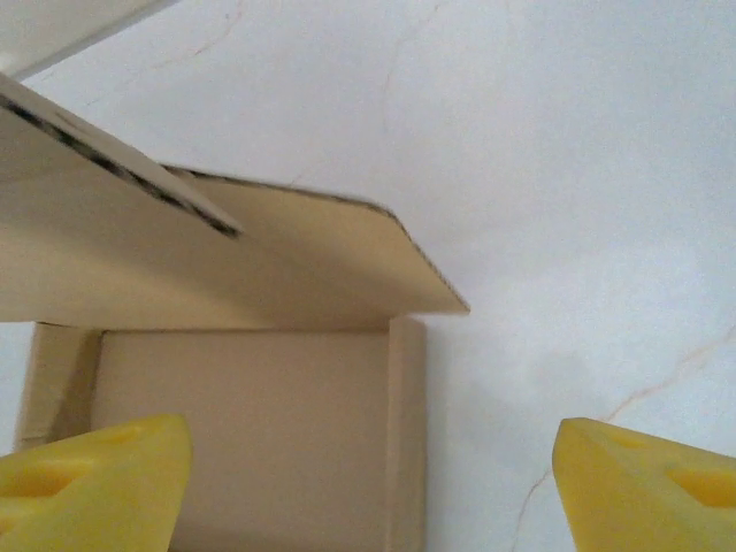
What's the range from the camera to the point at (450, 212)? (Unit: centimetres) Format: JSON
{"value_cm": 28.4}
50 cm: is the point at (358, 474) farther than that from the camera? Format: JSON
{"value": false}
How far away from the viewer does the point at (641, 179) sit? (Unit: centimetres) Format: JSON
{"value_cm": 24.7}
